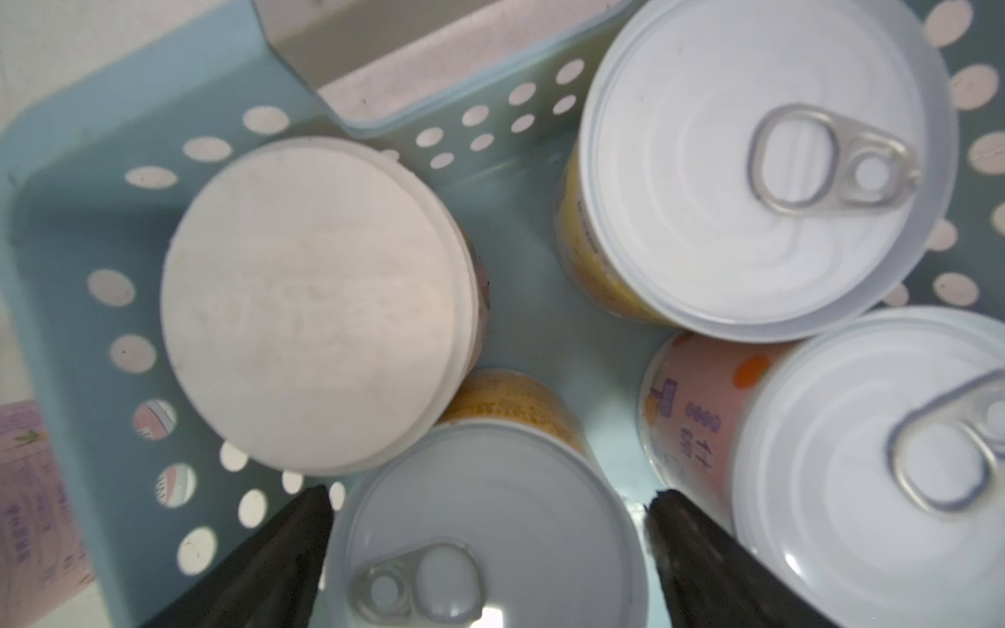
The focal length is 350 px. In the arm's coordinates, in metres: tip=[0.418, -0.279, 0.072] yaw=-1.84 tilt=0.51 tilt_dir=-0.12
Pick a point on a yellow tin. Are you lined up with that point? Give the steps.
Yellow tin: at (484, 543)
Spot straight below the gripper: (494, 509)
Offset right in the image ~ -0.001 m
Offset up in the image ~ -0.002 m
Image right, in the arm's axes = (cos(yaw), sin(yaw)) = (cos(-1.84), sin(-1.84)) = (-0.266, -0.964)
Image up, in the arm's axes = (-sin(yaw), cos(yaw)) = (0.964, -0.266)
Move = offset right * image right + offset up * image up = -0.001 * (-0.266, -0.964) + (-0.002) * (0.964, -0.266) = (-0.002, 0.001) m
New position = tip + move = (0.418, -0.279) + (-0.002, 0.001) = (0.416, -0.278) m
Distance to move = sqrt((-0.002)**2 + 0.001**2) = 0.002 m
Lined up (within 0.02 m)? 0.002 < 0.02, so yes
